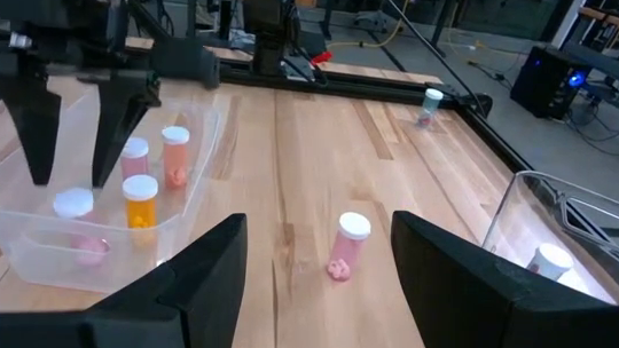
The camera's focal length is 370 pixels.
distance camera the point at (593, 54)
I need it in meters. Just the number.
3.176
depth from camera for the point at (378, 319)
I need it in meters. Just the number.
0.301
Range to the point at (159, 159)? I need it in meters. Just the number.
0.416
